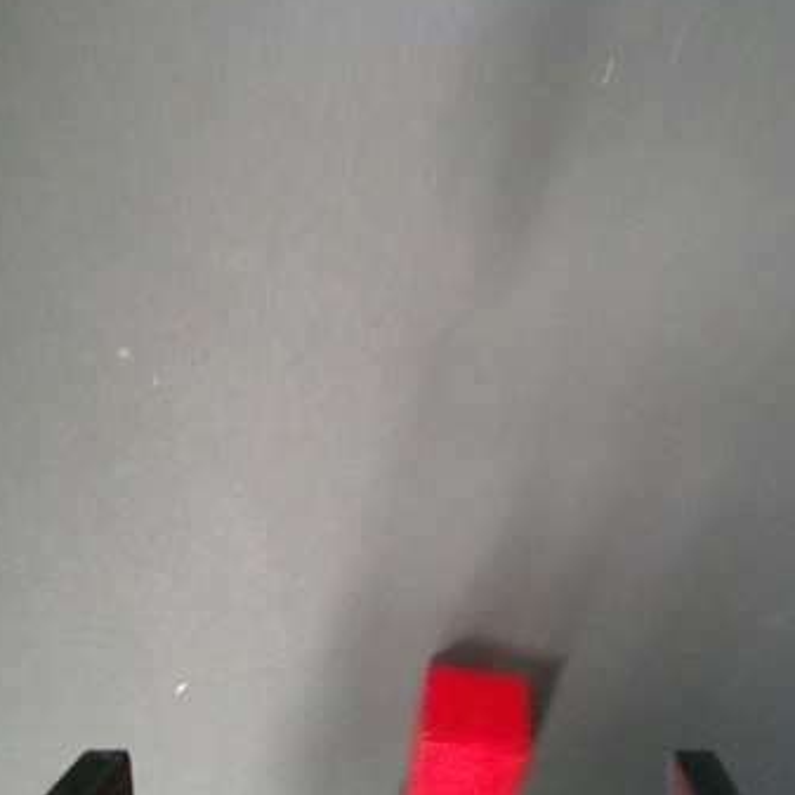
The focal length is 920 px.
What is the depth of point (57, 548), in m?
0.317
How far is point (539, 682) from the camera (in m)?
0.323
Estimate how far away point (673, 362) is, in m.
0.268
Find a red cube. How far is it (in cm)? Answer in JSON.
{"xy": [470, 748], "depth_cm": 28.5}
